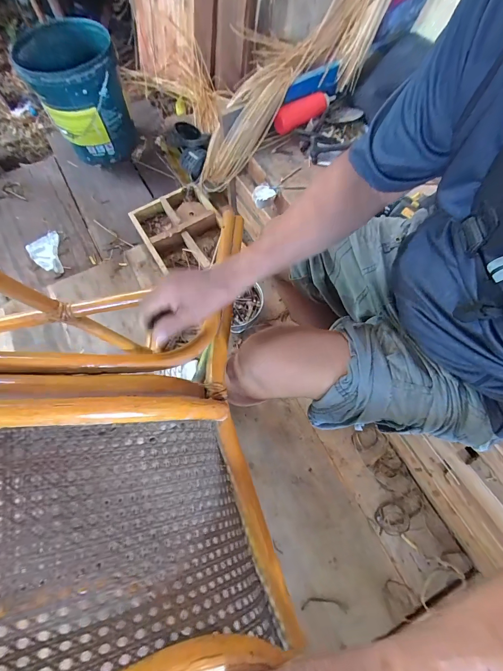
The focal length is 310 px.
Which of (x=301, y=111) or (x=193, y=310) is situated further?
(x=301, y=111)

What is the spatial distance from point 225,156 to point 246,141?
6.9 cm

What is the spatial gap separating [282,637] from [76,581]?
258 millimetres

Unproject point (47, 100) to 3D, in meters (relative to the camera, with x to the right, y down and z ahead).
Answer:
(-0.648, -0.746, 0.972)

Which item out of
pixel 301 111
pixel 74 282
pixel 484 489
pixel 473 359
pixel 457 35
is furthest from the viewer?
pixel 74 282

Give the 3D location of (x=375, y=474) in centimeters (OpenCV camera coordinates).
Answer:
(30.8, 34.4, 75.7)

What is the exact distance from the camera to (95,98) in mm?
987

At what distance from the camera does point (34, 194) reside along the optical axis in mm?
1131

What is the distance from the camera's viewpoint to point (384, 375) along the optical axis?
39.2 centimetres

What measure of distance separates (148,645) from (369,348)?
14.79 inches

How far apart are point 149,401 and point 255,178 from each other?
70.1 cm

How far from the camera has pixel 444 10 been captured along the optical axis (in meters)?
0.702

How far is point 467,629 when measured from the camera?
264mm

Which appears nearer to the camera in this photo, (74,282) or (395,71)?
(395,71)

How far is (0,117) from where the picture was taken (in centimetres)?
152.4

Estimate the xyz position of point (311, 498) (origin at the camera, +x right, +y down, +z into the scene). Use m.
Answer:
(0.147, 0.398, 0.747)

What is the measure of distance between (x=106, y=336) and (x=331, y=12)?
3.491 ft

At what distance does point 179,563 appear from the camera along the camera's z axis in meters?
0.298

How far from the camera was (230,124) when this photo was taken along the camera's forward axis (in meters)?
0.728

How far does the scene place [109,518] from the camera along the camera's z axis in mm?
284

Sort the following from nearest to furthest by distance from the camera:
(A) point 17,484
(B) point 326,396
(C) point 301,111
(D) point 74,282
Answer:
(A) point 17,484 < (B) point 326,396 < (C) point 301,111 < (D) point 74,282

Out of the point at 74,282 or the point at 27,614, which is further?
the point at 74,282

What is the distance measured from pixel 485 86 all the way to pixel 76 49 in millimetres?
1344
